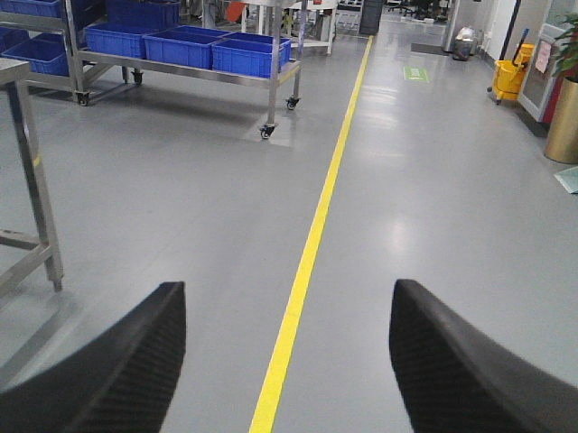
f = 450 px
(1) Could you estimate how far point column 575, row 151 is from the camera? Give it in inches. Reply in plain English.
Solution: Point column 575, row 151 has a depth from the camera of 122.8 in.
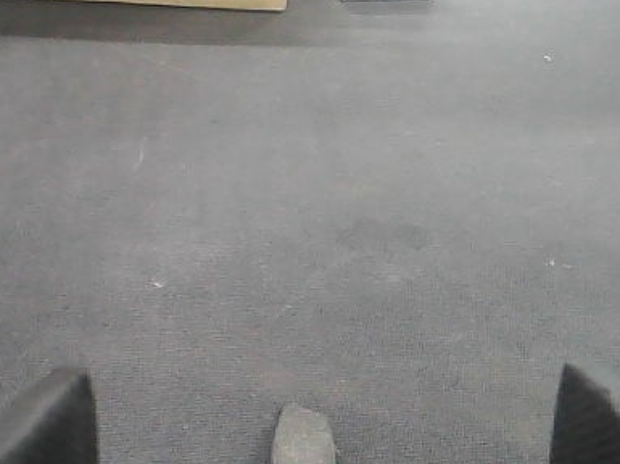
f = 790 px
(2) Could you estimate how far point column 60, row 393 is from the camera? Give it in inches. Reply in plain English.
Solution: Point column 60, row 393 has a depth from the camera of 4.1 in.
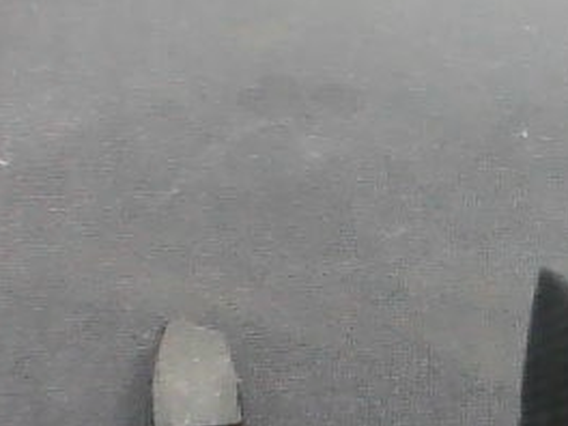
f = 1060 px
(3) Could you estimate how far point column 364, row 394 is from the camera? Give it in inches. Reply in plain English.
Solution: Point column 364, row 394 has a depth from the camera of 16.9 in.
